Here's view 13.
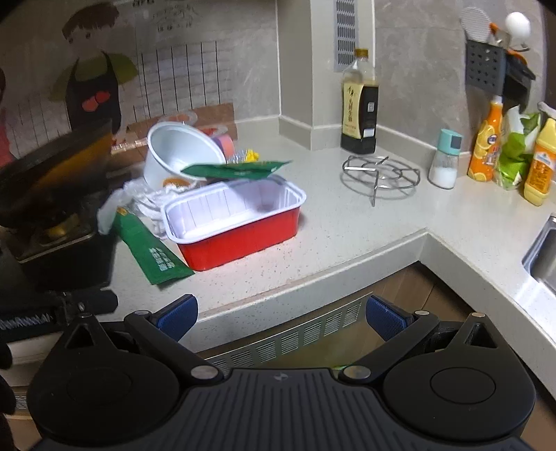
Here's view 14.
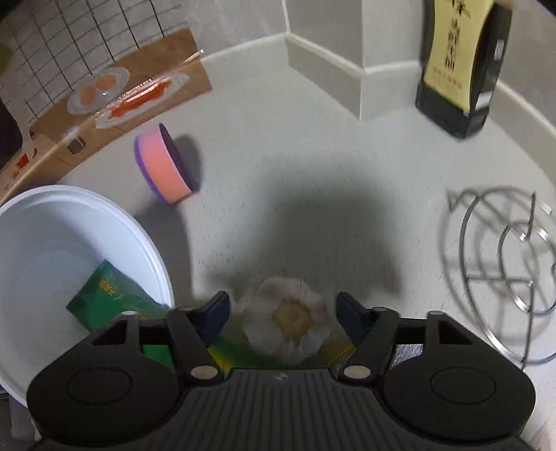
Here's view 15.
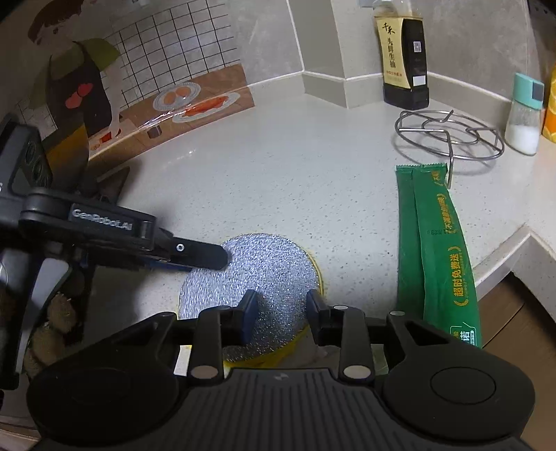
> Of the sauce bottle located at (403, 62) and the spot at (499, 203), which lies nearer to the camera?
the spot at (499, 203)
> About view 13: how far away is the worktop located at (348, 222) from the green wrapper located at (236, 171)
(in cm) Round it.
17 cm
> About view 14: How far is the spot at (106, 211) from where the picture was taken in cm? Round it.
15 cm
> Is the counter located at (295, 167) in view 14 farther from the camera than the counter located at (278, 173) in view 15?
no
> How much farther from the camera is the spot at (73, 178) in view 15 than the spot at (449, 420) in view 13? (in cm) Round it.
23 cm
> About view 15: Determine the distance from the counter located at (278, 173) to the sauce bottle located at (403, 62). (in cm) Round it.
30 cm
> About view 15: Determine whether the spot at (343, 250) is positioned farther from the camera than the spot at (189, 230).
no
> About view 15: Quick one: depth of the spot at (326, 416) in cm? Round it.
4 cm
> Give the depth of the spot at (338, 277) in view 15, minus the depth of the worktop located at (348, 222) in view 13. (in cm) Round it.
-18 cm
